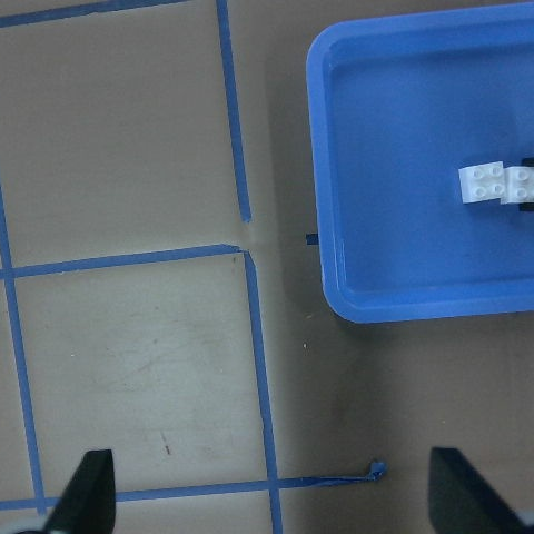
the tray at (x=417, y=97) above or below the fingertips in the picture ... Above.
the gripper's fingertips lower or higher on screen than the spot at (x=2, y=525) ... Higher.
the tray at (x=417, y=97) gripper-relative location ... 6.1 inches right, 7.1 inches up and 13.4 inches forward.
